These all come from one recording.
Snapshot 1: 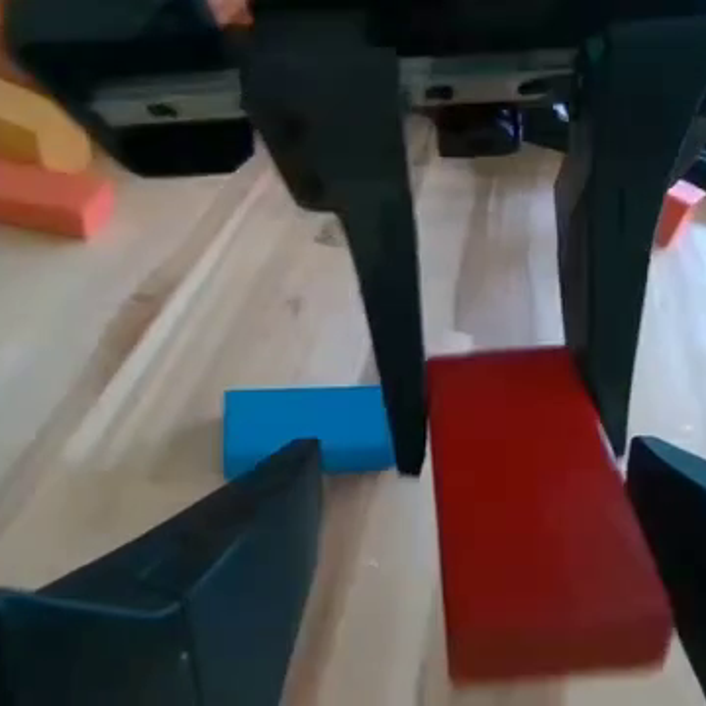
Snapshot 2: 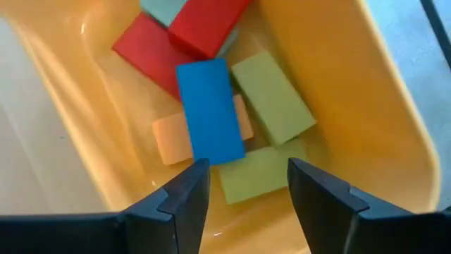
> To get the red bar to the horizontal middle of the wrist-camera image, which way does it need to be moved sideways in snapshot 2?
right
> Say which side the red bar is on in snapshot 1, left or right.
right
